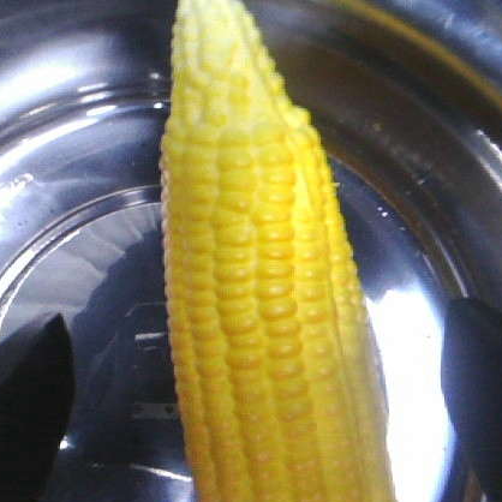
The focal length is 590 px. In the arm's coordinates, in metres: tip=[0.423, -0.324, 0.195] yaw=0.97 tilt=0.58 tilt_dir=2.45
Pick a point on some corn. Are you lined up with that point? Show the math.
Corn: at (284, 412)
Where the gripper would land: (256, 342)
Gap right in the image ≈ 0.003 m
Gap up in the image ≈ -0.012 m
Image right, in the arm's axes = (cos(yaw), sin(yaw)) = (cos(0.97), sin(0.97)) = (0.565, 0.825)
Image up, in the arm's axes = (-sin(yaw), cos(yaw)) = (-0.825, 0.565)
Move = gap right × image right + gap up × image up = 0.003 × (0.565, 0.825) + (-0.012) × (-0.825, 0.565) = (0.012, -0.004) m
Goal = tip + move = (0.423, -0.324) + (0.012, -0.004) = (0.435, -0.328) m
Length of the move = √(0.012² + (-0.004)²) = 0.013 m
Lined up (within 0.02 m)? 0.013 < 0.02, so yes
